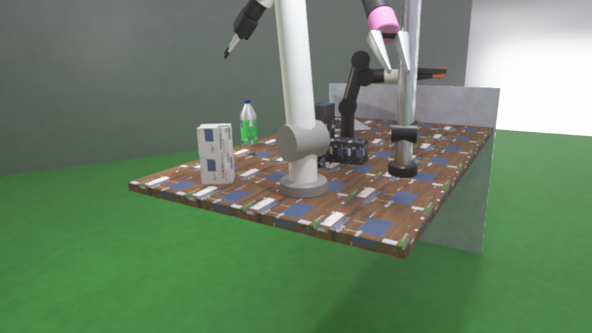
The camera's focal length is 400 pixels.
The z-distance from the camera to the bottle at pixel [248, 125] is 1.63 meters.
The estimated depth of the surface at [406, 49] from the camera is 0.86 meters.
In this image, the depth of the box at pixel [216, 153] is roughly 1.19 meters.
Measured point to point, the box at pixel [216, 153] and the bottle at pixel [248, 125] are 0.46 meters apart.
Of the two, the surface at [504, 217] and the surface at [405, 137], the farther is the surface at [504, 217].
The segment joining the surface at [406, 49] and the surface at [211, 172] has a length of 0.66 meters.
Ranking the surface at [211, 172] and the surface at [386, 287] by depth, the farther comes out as the surface at [386, 287].
